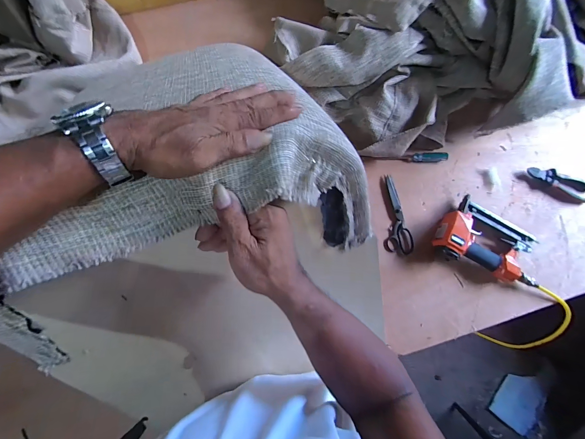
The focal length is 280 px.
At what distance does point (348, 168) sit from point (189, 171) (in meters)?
0.173

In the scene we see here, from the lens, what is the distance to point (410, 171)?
2.297ft

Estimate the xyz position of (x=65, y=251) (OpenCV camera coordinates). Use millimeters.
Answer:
(-216, 30, 284)

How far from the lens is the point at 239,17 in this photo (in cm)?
75.1

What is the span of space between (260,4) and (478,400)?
5.588 ft

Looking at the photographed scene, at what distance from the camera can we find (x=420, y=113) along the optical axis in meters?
0.623

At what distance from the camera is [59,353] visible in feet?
1.244

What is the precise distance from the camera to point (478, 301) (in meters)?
0.639

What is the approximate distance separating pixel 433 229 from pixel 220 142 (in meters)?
0.582

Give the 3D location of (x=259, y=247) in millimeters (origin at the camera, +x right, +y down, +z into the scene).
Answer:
(-30, 26, 270)

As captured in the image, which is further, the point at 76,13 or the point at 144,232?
the point at 76,13

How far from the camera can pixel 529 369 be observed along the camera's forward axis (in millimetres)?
1184

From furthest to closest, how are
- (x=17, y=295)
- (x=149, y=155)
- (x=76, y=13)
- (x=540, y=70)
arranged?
(x=76, y=13), (x=540, y=70), (x=17, y=295), (x=149, y=155)

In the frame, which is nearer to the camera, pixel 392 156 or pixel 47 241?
pixel 47 241

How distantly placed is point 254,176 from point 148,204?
11.2cm

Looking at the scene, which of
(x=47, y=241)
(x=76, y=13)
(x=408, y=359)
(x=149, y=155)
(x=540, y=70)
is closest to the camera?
(x=149, y=155)

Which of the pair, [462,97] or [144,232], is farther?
[462,97]

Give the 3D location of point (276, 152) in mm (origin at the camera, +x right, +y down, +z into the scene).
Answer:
(-14, -65, 276)

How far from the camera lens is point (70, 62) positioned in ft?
2.191

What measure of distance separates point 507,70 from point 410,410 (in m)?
0.660

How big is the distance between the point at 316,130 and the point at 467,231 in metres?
0.495

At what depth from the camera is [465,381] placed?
123.8 centimetres

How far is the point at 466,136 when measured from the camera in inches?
27.37
